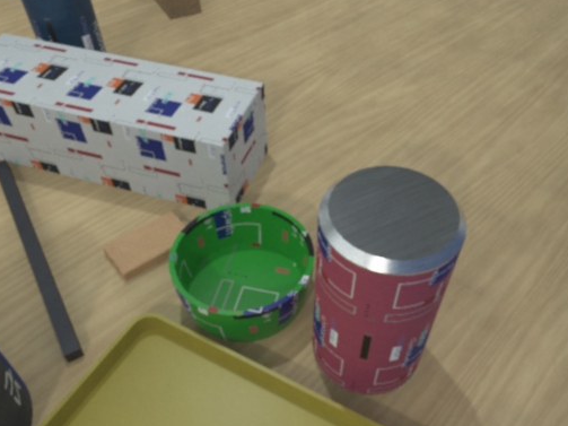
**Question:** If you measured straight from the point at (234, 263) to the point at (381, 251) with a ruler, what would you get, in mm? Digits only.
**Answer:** 164

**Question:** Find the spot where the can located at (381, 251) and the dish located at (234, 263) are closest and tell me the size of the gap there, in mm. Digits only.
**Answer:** 10

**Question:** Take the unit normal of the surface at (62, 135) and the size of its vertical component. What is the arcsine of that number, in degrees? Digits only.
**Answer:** 0

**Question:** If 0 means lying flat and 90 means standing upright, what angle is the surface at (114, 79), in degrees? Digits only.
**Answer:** 0

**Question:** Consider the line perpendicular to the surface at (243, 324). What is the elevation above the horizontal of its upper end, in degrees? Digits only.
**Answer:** 4

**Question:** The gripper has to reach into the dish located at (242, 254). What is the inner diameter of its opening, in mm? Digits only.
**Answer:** 82

